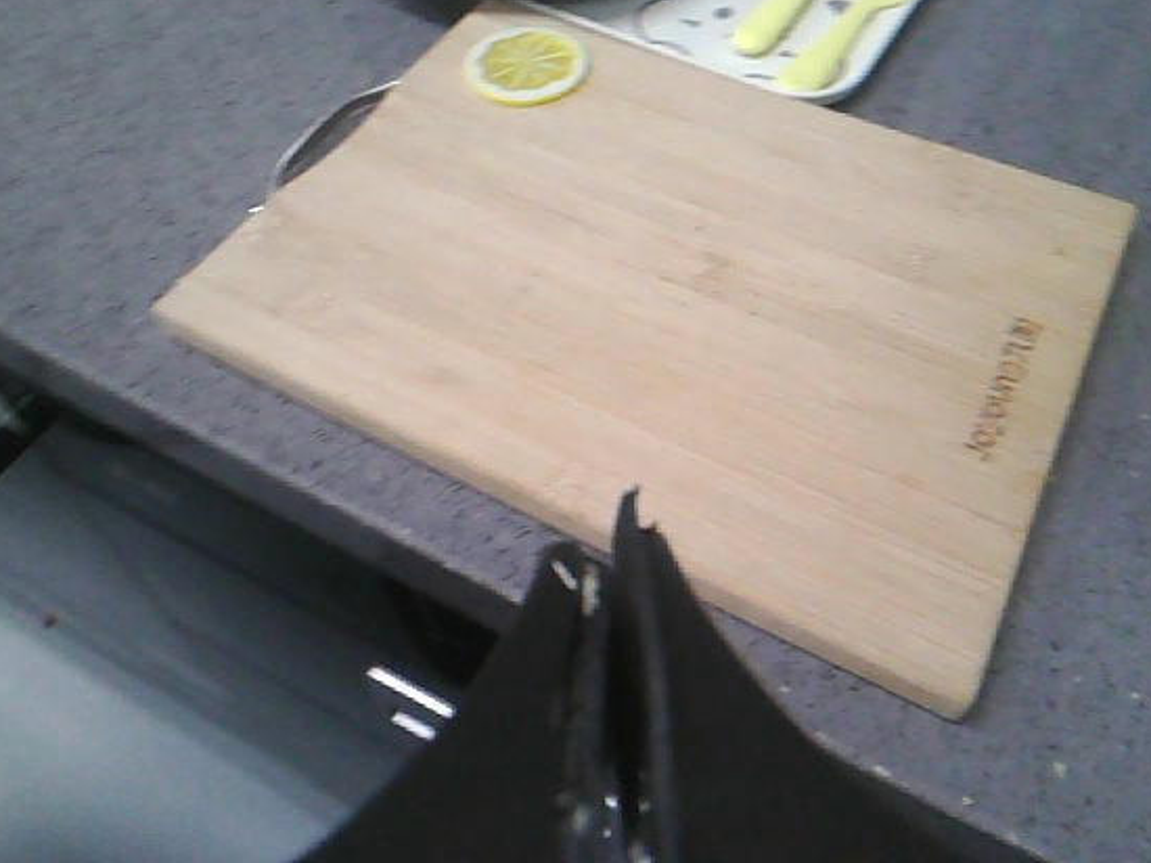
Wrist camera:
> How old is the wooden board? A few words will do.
Can't tell from the photo
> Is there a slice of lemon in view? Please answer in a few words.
Yes, there is one
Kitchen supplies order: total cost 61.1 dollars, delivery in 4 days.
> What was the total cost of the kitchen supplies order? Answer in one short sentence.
The total cost was 61.1 dollars.
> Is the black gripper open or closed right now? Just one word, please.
Closed
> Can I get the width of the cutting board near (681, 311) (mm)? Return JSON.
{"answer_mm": 325}
